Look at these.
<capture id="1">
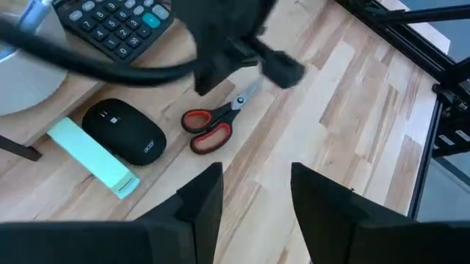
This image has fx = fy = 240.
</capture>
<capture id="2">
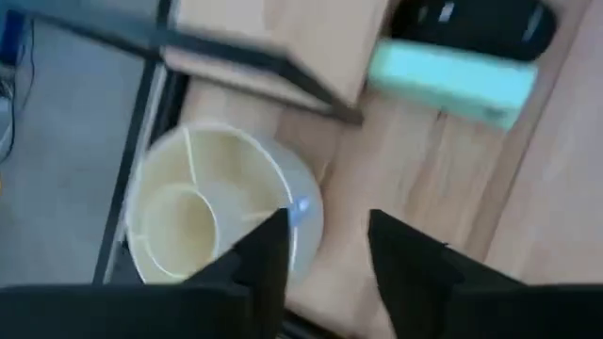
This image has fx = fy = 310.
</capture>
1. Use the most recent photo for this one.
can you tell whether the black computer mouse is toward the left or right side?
right
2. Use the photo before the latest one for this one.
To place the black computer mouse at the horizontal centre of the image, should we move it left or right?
right
